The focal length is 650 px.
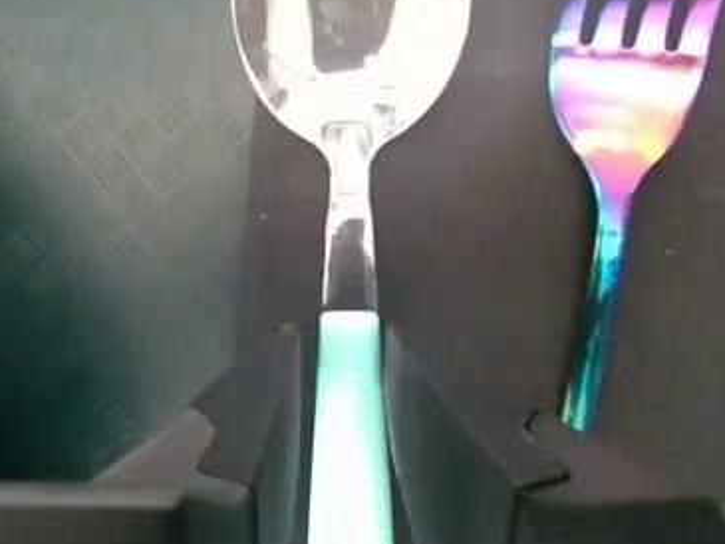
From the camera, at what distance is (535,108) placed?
104 mm

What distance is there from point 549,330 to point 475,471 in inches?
1.98

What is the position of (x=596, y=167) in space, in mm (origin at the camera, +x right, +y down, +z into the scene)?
(36, -16, 105)

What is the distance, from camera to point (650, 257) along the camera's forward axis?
10.7cm

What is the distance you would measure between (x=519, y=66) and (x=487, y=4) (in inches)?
0.42

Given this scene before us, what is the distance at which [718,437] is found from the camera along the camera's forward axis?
0.353 feet

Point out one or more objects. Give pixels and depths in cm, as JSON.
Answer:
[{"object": "iridescent fork", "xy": [620, 70], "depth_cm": 10.3}, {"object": "spoon", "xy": [348, 10], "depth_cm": 10.0}, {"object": "napkin", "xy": [483, 189], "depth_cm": 10.6}]

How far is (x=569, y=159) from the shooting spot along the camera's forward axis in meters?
0.106

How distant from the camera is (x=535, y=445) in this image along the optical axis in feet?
0.222

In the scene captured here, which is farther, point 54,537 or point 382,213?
point 382,213

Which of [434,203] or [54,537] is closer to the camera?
[54,537]

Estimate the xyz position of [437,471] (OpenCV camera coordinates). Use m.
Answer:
(0.008, 0.022, 0.075)

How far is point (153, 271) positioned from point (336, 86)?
0.048 m

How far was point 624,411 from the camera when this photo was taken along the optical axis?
11.1 cm

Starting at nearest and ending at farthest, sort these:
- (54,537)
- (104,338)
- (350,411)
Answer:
(54,537)
(350,411)
(104,338)

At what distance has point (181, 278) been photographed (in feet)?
0.388

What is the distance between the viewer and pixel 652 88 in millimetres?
103

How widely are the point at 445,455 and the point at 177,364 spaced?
6.6 centimetres
